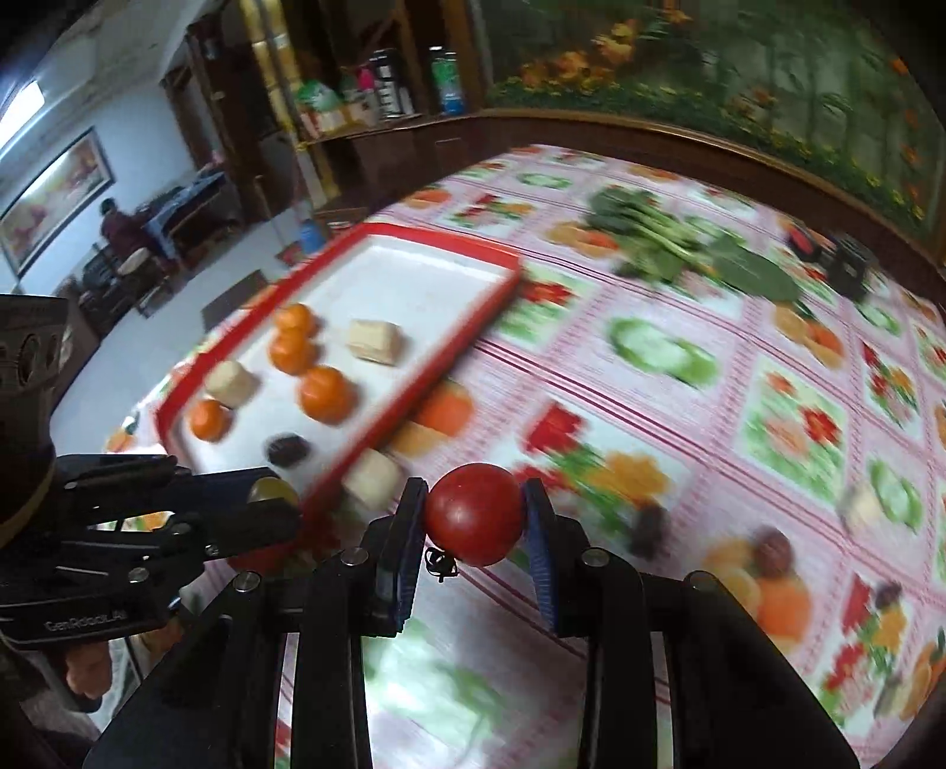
Verify: width of the beige chunk seen at (372, 340) > 5 centimetres? Return a boolean.
false
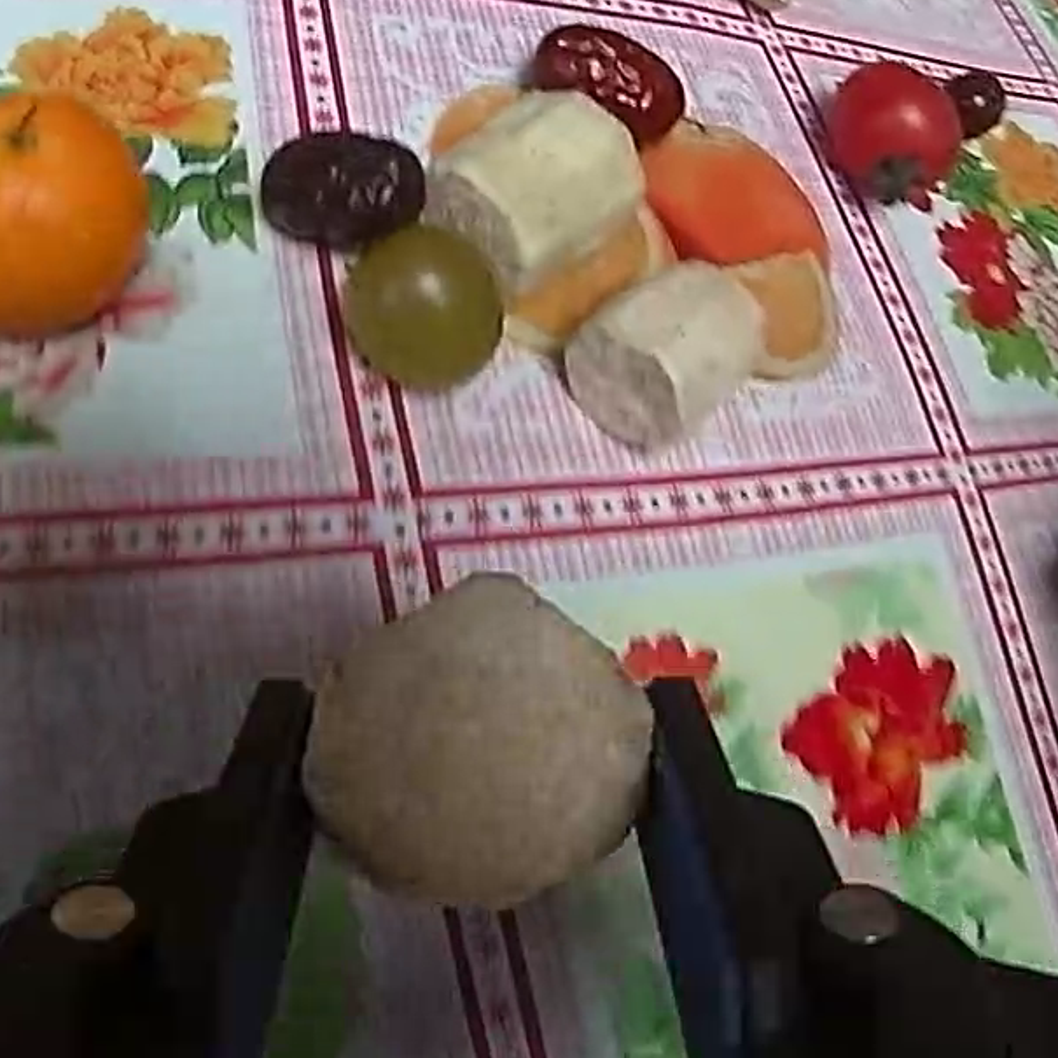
Verify: width of the green grape > 5.5 centimetres? Return a boolean.
false
